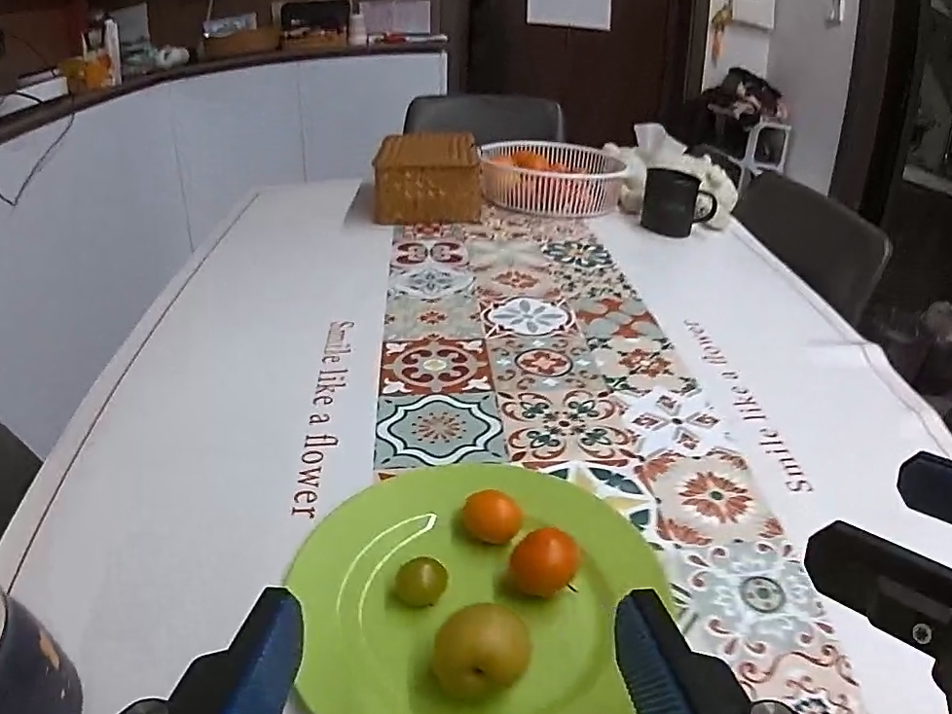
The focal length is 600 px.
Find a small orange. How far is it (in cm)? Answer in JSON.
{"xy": [543, 559], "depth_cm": 32.2}
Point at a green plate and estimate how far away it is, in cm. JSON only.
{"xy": [365, 678], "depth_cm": 29.3}
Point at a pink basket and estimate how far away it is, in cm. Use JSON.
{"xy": [592, 182], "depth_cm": 83.3}
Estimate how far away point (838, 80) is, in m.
1.373
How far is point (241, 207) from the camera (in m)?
0.941
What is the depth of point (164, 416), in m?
0.479
